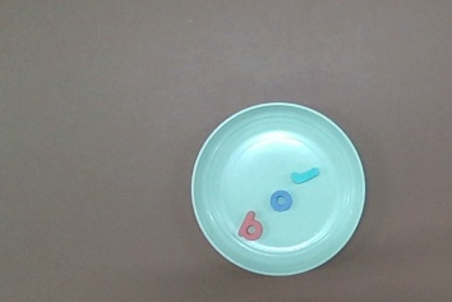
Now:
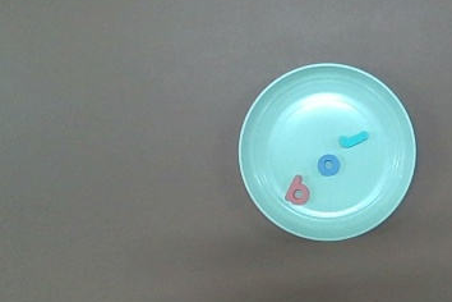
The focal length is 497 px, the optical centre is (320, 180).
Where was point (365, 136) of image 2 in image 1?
[317, 172]
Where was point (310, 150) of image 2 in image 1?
[263, 186]
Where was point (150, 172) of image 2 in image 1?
[101, 210]
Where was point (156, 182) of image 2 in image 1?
[108, 220]
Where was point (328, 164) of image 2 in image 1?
[281, 200]
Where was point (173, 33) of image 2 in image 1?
[125, 73]
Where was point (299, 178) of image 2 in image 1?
[252, 214]
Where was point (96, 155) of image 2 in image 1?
[45, 193]
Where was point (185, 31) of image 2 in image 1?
[138, 70]
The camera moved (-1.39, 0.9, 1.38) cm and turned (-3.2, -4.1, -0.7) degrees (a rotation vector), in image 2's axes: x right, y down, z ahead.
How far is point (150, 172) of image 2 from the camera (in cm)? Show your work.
In image 1: (101, 210)
Lens distortion: small
With the camera's turn undone = (101, 210) rotated by (3.2, 4.1, 0.7) degrees = (142, 179)
Shift in x = 142 − 150 = -8 px, too small to triangulate
Depth by eye ≈ 58.2 cm
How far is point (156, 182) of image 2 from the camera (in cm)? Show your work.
In image 1: (108, 220)
Lens distortion: small
With the camera's turn undone = (108, 220) rotated by (3.2, 4.1, 0.7) degrees = (149, 189)
Shift in x = 149 − 156 = -7 px, too small to triangulate
Depth by eye ≈ 58.3 cm
